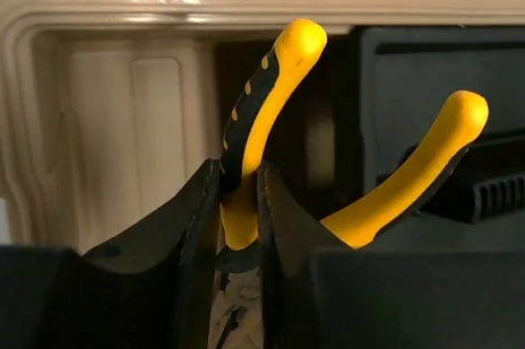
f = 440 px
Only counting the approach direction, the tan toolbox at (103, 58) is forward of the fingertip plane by one hundred fifty-six millimetres.
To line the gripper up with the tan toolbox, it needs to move one hundred seven millimetres to the left.
